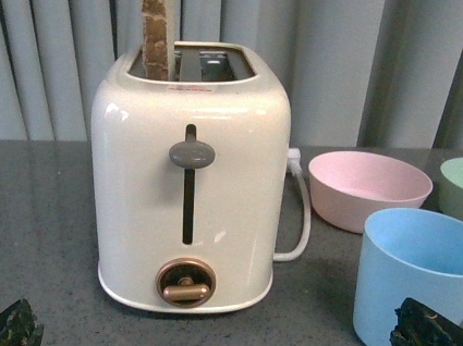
### For alignment with the cup near (423, 256), what lateral step should the arm take? Answer in centimeters. Answer in JSON. Count right as positive.
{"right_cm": 17.0}

### How far are the gripper fingertips from the cream toaster near (190, 148)? Answer in centimeters. Answer in JSON.
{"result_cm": 13.8}

### Please tell me the depth of the cup near (423, 256) as seen from the camera. Answer in centimeters. Answer in JSON.
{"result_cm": 30.5}

